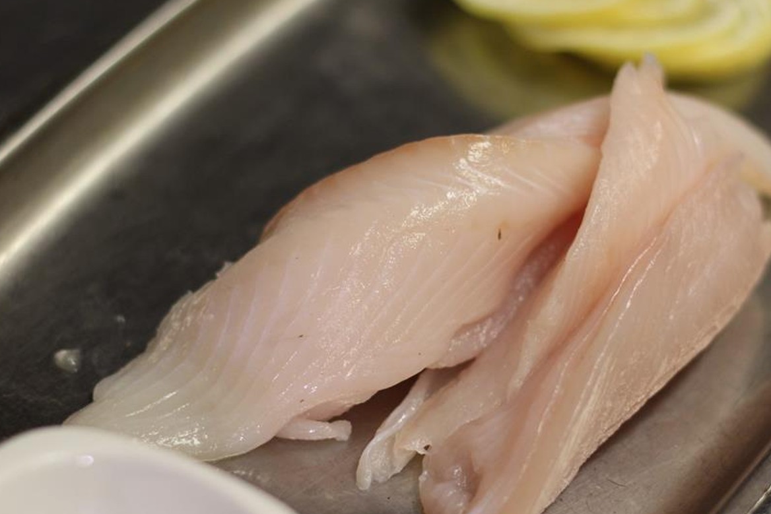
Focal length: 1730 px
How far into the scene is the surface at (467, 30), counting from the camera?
About 16.1 inches

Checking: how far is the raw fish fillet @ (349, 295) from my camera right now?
About 11.9 inches

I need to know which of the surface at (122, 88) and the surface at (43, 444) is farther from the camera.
The surface at (122, 88)

